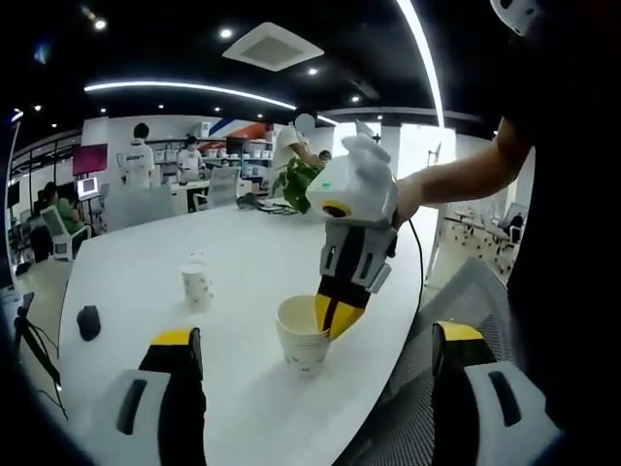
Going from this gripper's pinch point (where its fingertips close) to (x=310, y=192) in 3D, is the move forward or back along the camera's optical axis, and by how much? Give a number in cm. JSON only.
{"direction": "forward", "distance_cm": 5.9}

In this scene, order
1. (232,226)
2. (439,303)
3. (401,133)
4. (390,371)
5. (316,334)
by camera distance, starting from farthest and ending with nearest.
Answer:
(401,133) > (232,226) > (439,303) > (390,371) > (316,334)

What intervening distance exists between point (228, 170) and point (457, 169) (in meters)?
2.59

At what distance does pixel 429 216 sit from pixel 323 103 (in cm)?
504.9

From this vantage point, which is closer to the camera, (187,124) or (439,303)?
(439,303)

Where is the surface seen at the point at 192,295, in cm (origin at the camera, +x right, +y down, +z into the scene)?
(-23.4, 12.1, 33.0)

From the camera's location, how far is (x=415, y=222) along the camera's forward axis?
3.702 ft

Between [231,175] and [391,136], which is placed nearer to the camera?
[231,175]

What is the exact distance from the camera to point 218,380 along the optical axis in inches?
8.25

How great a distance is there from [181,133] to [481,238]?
7921 mm

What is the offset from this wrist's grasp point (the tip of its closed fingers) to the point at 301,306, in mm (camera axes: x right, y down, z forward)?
(-15, 47, 134)

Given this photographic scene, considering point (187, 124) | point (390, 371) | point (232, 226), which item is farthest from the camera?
point (187, 124)

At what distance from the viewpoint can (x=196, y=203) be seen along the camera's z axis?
2.35 metres

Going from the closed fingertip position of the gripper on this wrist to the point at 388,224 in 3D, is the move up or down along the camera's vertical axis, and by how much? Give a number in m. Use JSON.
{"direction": "up", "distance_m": 0.058}

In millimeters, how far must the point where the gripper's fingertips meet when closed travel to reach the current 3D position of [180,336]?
80

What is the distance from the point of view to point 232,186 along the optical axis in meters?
2.50

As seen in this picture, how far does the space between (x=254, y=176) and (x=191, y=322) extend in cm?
555.0

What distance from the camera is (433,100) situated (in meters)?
3.56

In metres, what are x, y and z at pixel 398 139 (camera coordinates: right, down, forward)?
(2.418, -2.686, 5.177)

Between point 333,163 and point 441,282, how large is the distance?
7.889 ft

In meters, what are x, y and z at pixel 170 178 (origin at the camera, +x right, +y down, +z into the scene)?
(-3.636, -1.357, 4.114)

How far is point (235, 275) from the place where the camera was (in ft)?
1.61

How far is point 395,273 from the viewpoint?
54.4 cm

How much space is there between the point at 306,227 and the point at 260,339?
0.65m

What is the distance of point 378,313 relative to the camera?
382mm

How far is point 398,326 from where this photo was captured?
1.117 feet

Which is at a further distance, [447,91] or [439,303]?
[447,91]
